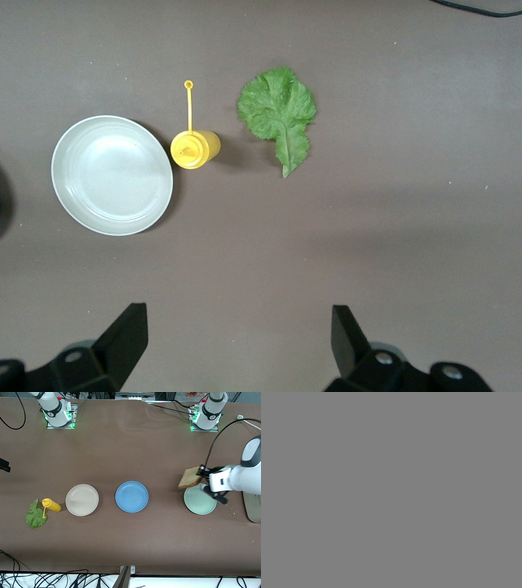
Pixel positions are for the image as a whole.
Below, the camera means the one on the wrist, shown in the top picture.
How far apart, point to point, are the lettuce @ <277, 112> and the spot at <102, 196> in cm? Round it.
~33 centimetres
How far apart, point to point, are the spot at <389, 34> and the spot at <447, 76> in cm? Round it.
~12 centimetres
How far apart, point to point, are the spot at <396, 292> and the spot at <254, 210> in cm? Round it.
~30 centimetres
How far apart, point to point, are the spot at <119, 178> and the spot at <440, 181> in cm? Round it.
~55 centimetres
Please tell me the depth of the lettuce @ <277, 112> as seen from the camera. I need it in cm. Round it.
Close to 50 centimetres.
